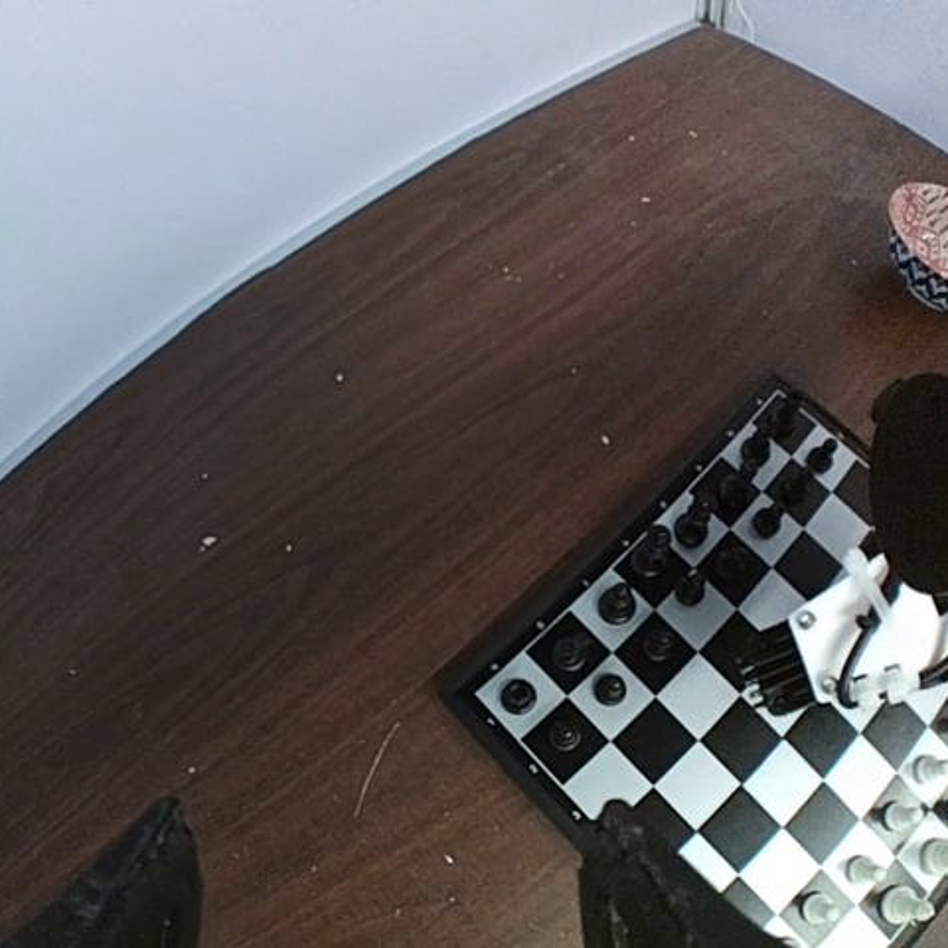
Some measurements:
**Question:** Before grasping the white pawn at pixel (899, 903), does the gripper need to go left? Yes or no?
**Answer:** no

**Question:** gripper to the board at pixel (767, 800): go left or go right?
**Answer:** right

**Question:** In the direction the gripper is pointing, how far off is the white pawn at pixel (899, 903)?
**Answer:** about 0.051 metres

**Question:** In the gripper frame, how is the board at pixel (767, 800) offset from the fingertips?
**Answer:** right: 0.184 metres, down: 0.157 metres, forward: 0.117 metres

